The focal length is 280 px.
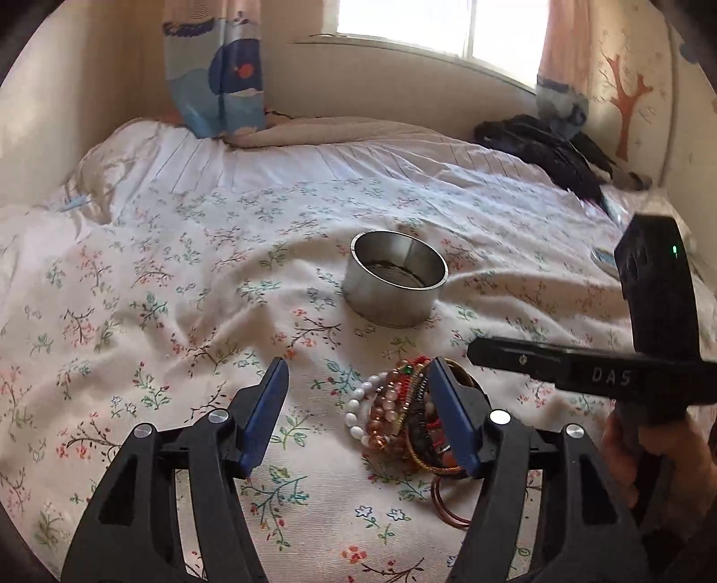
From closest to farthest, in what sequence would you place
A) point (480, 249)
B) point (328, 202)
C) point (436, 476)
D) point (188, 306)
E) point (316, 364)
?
1. point (436, 476)
2. point (316, 364)
3. point (188, 306)
4. point (480, 249)
5. point (328, 202)

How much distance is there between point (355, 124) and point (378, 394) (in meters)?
0.89

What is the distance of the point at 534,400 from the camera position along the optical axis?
0.19 metres

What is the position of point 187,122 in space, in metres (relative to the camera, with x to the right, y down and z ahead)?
(-0.517, -0.520, 0.611)

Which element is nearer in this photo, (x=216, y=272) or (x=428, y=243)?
(x=216, y=272)

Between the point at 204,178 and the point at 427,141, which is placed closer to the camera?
the point at 204,178

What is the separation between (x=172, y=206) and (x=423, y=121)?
1026 mm

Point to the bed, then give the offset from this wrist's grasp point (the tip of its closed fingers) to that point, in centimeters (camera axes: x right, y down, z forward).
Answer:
(179, 269), offset (-21.1, -6.2, 15.2)

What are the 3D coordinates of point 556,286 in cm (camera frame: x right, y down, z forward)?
(26.0, -0.7, 29.0)

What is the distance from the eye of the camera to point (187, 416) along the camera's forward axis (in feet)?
0.51

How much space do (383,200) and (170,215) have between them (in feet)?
1.35

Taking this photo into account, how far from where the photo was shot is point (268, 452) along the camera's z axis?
0.446 ft

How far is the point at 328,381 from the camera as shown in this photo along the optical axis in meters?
0.20

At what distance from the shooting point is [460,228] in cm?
37.5

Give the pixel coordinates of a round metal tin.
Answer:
(395, 283)

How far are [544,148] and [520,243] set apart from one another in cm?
74.3

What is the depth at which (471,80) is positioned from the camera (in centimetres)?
89.2

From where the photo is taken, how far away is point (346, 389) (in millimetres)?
194

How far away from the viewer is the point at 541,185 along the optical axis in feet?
2.29
